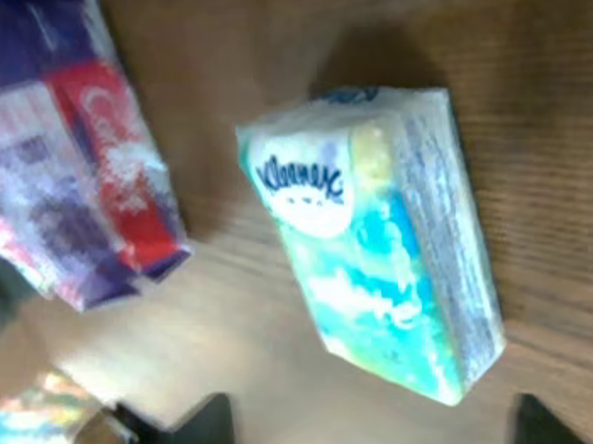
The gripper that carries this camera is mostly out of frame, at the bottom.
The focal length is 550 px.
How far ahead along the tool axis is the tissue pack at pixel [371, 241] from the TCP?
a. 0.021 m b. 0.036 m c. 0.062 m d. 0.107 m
b
